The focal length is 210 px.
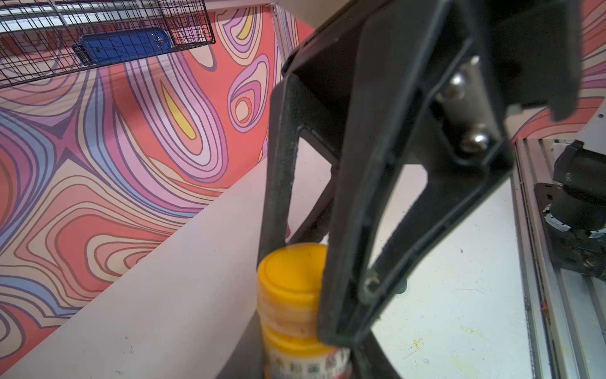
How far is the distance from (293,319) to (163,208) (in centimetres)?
61.4

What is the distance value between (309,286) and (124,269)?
24.80 inches

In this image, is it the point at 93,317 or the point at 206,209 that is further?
the point at 206,209

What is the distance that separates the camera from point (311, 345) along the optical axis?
61mm

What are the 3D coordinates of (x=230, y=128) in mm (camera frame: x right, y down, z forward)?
(-240, -175, 689)

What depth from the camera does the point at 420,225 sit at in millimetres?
70

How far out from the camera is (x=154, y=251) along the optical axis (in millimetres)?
527

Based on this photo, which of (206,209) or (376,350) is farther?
(206,209)

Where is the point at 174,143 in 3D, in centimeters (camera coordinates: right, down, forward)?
(-34.2, -10.5, 55.9)

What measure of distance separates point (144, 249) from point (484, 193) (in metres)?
0.665

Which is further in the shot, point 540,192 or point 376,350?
point 540,192

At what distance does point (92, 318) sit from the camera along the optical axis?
1.366 ft

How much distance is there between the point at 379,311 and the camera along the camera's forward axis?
64 mm

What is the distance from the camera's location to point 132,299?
433 mm

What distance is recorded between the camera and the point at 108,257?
1.553ft

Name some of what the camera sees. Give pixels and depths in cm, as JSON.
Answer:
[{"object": "yellow paint jar", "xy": [305, 359], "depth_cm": 6.1}]

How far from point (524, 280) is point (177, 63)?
2.666 feet

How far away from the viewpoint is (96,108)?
43.1 centimetres
